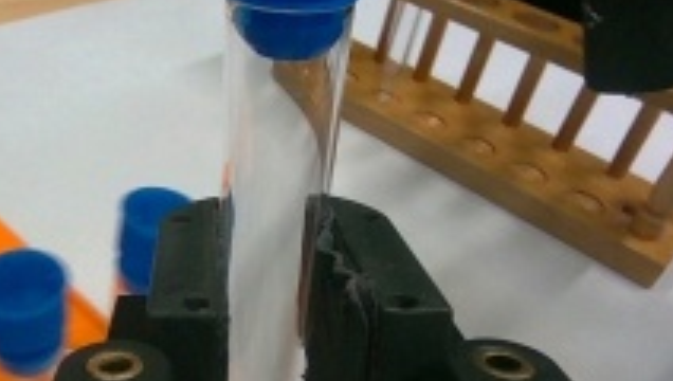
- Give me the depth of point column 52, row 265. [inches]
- 4.4 in
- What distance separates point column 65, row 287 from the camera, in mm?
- 109 mm
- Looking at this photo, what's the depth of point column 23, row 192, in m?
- 0.299 m
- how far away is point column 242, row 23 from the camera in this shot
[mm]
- 67 mm
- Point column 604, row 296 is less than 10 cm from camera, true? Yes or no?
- no
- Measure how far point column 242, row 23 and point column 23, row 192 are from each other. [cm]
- 26.9 cm
